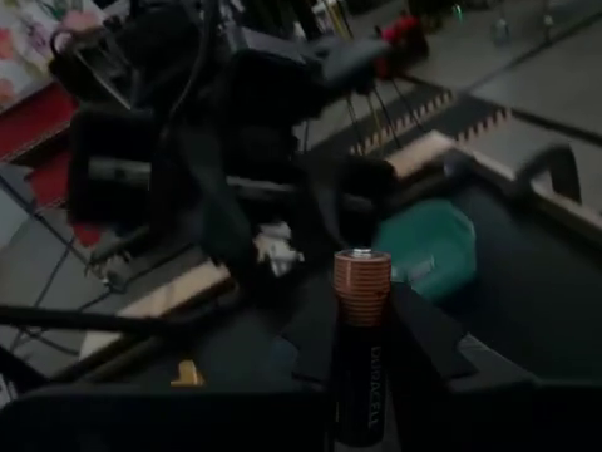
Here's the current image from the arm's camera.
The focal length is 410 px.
Q1. Tell me: the point at (430, 329) or the point at (570, 116), which is nearer the camera?
A1. The point at (430, 329)

Q2. Quick one: the point at (129, 38) or the point at (596, 50), which is farther out from the camera?
A2. The point at (596, 50)

Q3. For the point at (549, 43) and the point at (216, 342), whose distance to the camera is larger?
A3. The point at (549, 43)

